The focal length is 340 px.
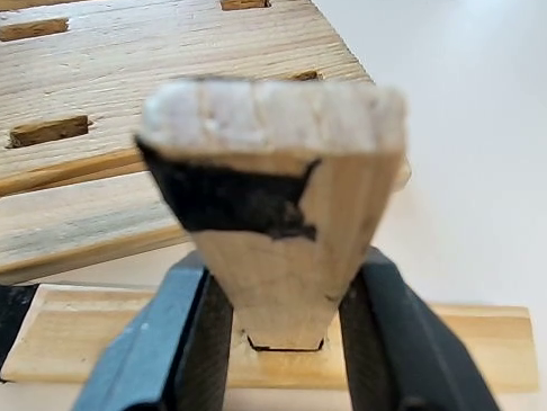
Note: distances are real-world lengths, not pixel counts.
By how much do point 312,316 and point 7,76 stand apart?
0.186 metres

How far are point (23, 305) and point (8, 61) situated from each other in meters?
0.127

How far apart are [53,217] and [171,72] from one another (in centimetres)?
9.0

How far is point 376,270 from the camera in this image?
2.75 inches

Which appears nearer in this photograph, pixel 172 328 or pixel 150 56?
pixel 172 328

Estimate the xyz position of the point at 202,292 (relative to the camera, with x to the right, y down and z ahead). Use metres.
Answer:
(-0.014, 0.017, 0.068)

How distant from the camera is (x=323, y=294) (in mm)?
67

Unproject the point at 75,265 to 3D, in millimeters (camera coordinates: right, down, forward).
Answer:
(-76, 23, 137)

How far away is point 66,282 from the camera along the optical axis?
0.137 m

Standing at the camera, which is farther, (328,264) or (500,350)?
(500,350)

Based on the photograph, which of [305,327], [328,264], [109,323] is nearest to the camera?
[328,264]

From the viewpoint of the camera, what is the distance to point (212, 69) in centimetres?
18.6

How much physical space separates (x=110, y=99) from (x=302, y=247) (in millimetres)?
147

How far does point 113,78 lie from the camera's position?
175 millimetres

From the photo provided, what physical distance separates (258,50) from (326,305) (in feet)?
0.552

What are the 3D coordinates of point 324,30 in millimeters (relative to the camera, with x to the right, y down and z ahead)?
(32, -106, 214)

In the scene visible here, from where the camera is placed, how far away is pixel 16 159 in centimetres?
14.6

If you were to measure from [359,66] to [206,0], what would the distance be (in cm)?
10.2

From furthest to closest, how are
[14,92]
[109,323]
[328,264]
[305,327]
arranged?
[14,92] → [109,323] → [305,327] → [328,264]

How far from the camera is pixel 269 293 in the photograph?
6.8cm

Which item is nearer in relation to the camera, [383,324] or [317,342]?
[383,324]

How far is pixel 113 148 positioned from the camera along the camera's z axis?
0.151 meters

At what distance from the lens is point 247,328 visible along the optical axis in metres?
0.089
